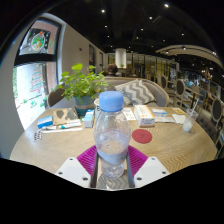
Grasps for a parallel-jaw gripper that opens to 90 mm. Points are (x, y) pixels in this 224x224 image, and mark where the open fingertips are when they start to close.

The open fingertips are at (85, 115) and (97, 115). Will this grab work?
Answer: No

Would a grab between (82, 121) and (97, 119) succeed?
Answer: Yes

